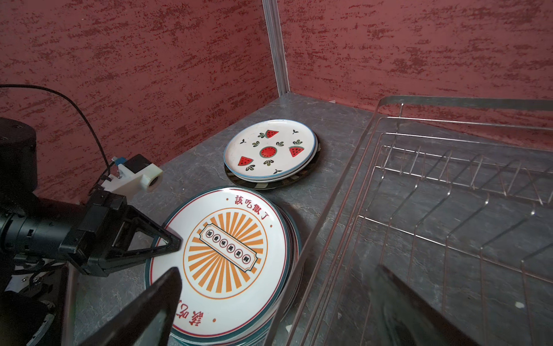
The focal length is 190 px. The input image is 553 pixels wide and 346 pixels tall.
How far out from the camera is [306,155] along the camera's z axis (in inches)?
15.39

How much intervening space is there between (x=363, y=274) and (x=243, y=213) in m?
0.184

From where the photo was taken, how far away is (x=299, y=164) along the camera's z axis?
0.374 metres

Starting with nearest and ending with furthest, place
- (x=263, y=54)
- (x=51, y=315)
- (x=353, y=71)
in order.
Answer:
(x=51, y=315), (x=353, y=71), (x=263, y=54)

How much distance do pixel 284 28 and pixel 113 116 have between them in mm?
565

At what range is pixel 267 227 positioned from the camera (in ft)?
0.930

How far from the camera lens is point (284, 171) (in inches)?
14.45

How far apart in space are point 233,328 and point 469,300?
0.258 meters

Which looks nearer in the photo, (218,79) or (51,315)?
(51,315)

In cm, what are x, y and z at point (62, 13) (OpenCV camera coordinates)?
(-41.8, -28.8, 38.4)

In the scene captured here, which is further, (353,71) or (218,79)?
(218,79)

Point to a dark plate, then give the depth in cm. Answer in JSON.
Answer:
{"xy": [301, 175], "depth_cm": 36.9}

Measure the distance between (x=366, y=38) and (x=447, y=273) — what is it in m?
0.479

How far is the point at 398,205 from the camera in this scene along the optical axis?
12.21 inches

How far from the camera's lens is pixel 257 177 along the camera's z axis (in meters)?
0.371

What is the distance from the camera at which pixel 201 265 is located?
0.879 ft

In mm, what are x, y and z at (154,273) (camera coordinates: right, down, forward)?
(-154, 128, 252)

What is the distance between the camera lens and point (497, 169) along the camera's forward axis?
317 mm
